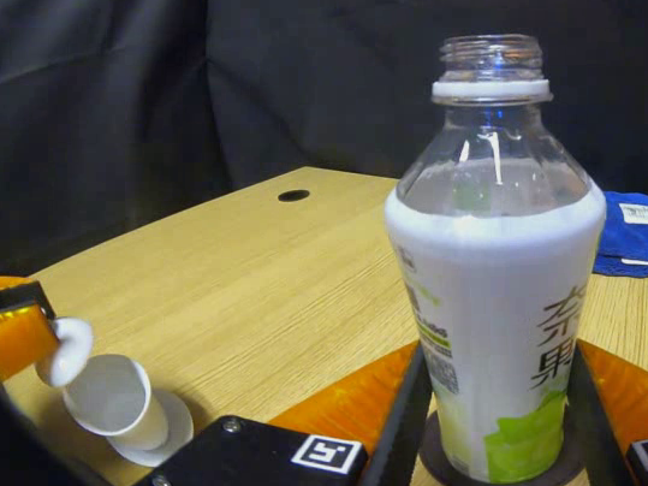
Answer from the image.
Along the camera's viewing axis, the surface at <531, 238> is 69mm out.
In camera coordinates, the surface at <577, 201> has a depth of 70mm.
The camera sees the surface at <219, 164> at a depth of 919mm.
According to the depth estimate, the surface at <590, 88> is 303mm from the camera.
